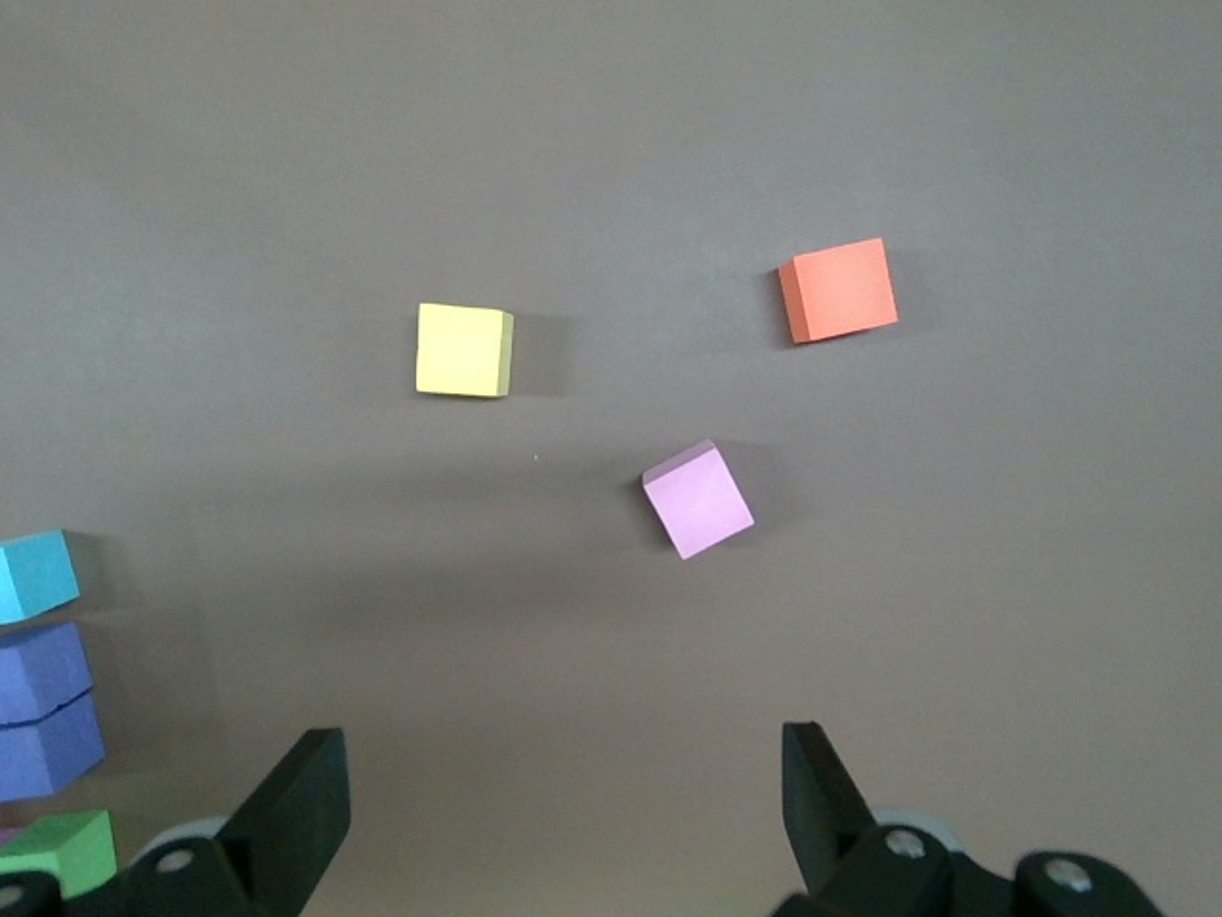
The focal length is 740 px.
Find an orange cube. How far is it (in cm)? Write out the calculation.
Location: (837, 287)
Opposite edges: (828, 248), (847, 332)
Span in pixels = √((847 − 828)² + (332 − 248)²) = 86 px
Actual span ≈ 5.9 cm
Distance = focal length × actual span ÷ span in pixels = 740 × 5.9 ÷ 86 = 50.8 cm
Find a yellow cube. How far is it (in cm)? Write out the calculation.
Location: (464, 352)
Opposite edges: (460, 395), (467, 305)
Span in pixels = √((467 − 460)² + (395 − 305)²) = 90 px
Actual span ≈ 6.3 cm
Distance = focal length × actual span ÷ span in pixels = 740 × 6.3 ÷ 90 = 51.8 cm
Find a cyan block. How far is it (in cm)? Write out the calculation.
Location: (35, 564)
Opposite edges: (22, 537), (41, 611)
Span in pixels = √((41 − 22)² + (611 − 537)²) = 76 px
Actual span ≈ 6.1 cm
Distance = focal length × actual span ÷ span in pixels = 740 × 6.1 ÷ 76 = 59.4 cm
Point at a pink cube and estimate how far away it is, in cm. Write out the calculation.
Location: (697, 501)
Opposite edges: (661, 518), (733, 479)
Span in pixels = √((733 − 661)² + (518 − 479)²) = 82 px
Actual span ≈ 5.9 cm
Distance = focal length × actual span ÷ span in pixels = 740 × 5.9 ÷ 82 = 53.2 cm
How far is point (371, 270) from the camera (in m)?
0.576
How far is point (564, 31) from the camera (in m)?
0.548
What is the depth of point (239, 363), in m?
0.591
